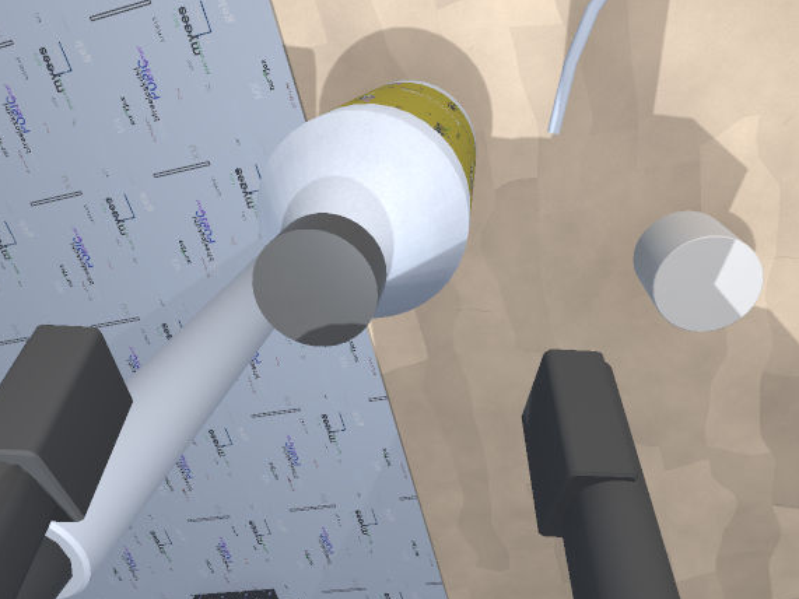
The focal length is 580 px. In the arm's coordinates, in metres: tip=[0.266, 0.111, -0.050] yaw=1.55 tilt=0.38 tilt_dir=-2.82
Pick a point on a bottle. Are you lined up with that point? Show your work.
Bottle: at (375, 186)
Going straight down, the gripper lands at: (363, 302)
Gap right in the picture ≈ -0.003 m
Gap up in the picture ≈ 0.020 m
Picture right, in the arm's axes = (cos(yaw), sin(yaw)) = (cos(1.55), sin(1.55)) = (0.021, 1.000)
Picture up, in the arm's axes = (-sin(yaw), cos(yaw)) = (-1.000, 0.021)
Move = gap right · picture right + gap up · picture up = -0.003 · (0.021, 1.000) + 0.020 · (-1.000, 0.021) = (-0.020, -0.003) m
Target = tip + move = (0.266, 0.111) + (-0.020, -0.003) = (0.246, 0.108) m
Distance to move = √((-0.020)² + (-0.003)²) = 0.02022 m
Lined up (within 0.02 m)? 0.02022 ≥ 0.02, so no
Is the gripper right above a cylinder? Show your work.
Cylinder: at (697, 272)
Going straight down, the gripper lands at: (363, 302)
Gap right in the picture ≈ 0.129 m
Gap up in the picture ≈ -0.033 m (measured parallel to the ground, though from here the point appears above the landing spot)
Picture right, in the arm's axes = (cos(yaw), sin(yaw)) = (cos(1.55), sin(1.55)) = (0.021, 1.000)
Picture up, in the arm's axes = (-sin(yaw), cos(yaw)) = (-1.000, 0.021)
Move = gap right · picture right + gap up · picture up = 0.129 · (0.021, 1.000) + (-0.033) · (-1.000, 0.021) = (0.036, 0.128) m
Target = tip + move = (0.266, 0.111) + (0.036, 0.128) = (0.302, 0.239) m
Distance to move = √(0.036² + 0.128²) = 0.133 m
Lined up (within 0.02 m)? 0.133 ≥ 0.02, so no
